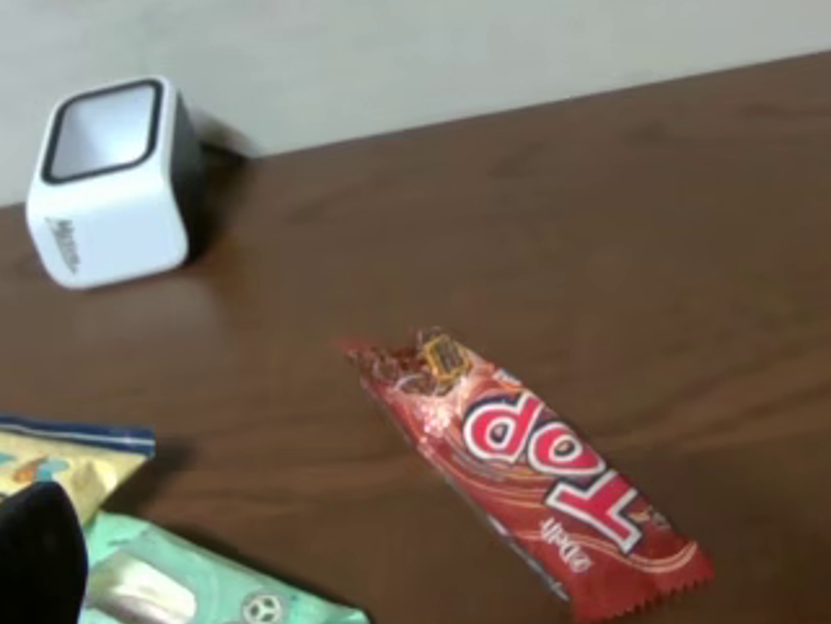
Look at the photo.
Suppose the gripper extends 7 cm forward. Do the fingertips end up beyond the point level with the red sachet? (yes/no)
No.
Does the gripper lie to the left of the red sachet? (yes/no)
Yes.
